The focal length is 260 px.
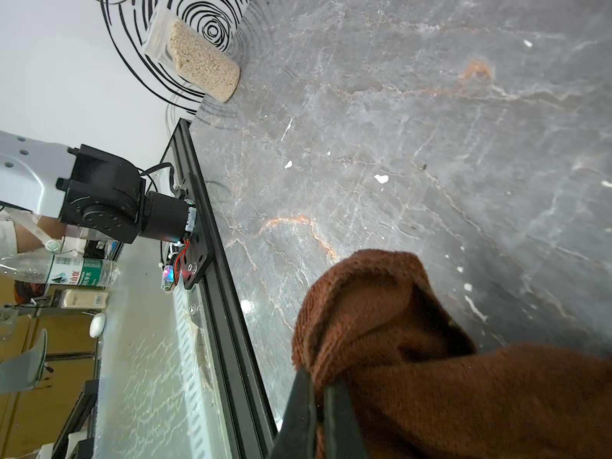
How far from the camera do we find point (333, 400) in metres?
0.076

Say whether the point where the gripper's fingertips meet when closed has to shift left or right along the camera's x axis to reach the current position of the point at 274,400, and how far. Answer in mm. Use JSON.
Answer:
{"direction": "left", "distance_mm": 31}

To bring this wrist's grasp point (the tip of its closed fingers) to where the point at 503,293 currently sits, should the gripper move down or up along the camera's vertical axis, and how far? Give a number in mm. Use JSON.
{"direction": "up", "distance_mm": 20}

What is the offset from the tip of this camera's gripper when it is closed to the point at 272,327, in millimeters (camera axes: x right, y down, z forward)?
(-36, 33, 142)

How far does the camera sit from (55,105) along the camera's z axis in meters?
0.523

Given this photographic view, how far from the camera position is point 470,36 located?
162 mm

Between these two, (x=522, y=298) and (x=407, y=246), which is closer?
(x=522, y=298)

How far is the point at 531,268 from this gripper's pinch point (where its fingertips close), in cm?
10.9

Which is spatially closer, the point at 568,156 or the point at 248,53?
the point at 568,156

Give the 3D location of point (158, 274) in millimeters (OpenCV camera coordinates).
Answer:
(-263, 75, 475)

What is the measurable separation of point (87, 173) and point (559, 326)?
41.6 centimetres

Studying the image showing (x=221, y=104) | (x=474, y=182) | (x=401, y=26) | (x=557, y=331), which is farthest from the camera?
(x=221, y=104)

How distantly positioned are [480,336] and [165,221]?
0.379 metres

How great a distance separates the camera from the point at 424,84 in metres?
0.178

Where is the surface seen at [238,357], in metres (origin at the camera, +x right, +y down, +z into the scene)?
(-0.068, 0.120, 0.264)

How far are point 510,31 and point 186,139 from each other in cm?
54.7

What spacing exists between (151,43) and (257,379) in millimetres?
409

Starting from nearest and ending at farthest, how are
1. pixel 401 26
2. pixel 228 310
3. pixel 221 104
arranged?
1. pixel 401 26
2. pixel 228 310
3. pixel 221 104

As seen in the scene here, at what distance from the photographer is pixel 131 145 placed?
0.616 meters

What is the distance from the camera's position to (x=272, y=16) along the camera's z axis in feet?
1.266

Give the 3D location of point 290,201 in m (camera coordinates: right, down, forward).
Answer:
(-0.015, -0.026, 0.258)

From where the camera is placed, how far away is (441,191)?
0.154 metres

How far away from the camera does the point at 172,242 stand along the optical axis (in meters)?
0.393

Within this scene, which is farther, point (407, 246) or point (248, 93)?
point (248, 93)

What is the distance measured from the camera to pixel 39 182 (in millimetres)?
272

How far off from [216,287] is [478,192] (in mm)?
289

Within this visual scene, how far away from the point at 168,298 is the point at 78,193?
0.190m
